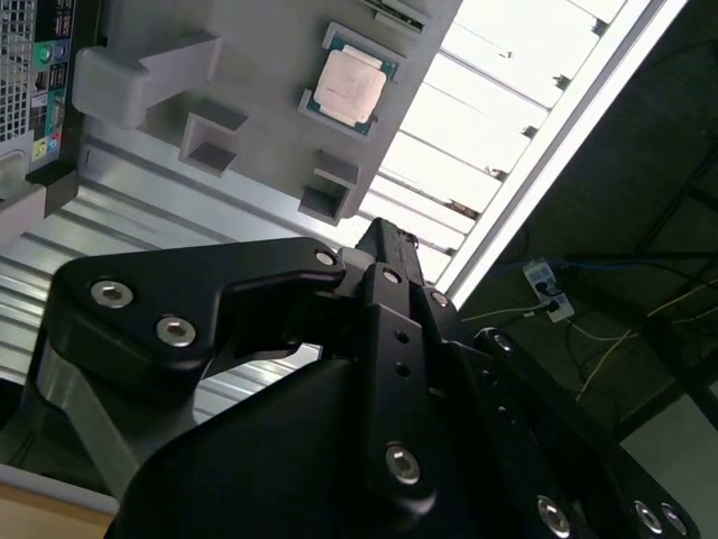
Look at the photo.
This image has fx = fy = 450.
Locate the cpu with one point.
<350, 79>
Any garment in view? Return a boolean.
False
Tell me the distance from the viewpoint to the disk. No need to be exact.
This photo doesn't show any disk.
